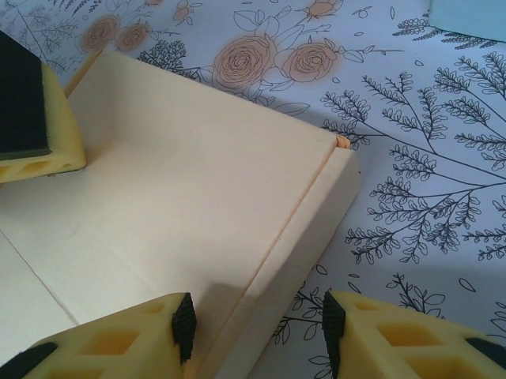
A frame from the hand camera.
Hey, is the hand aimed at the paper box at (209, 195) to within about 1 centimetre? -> no
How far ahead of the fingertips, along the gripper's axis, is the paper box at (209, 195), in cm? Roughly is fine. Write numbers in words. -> three centimetres
